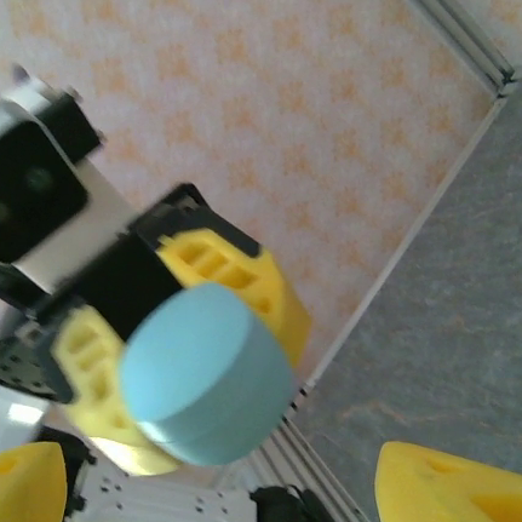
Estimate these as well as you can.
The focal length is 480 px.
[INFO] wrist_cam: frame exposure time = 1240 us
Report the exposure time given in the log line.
The exposure time is 1240 us.
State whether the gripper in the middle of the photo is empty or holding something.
It is holding something.
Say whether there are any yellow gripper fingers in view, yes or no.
Yes, there are yellow gripper fingers in view.
Is the point at pixel (210,376) inside 0.008 m of the manipulator's finger tips?
nope
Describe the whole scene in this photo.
A robot arm with a black and silver body and yellow gripper fingers is holding a rounded light blue object. Behind it are a surface with a pale pink and orange pattern and a plain grey area, with metal rails along the edges. More yellow fingertips show at the bottom corners of the view.
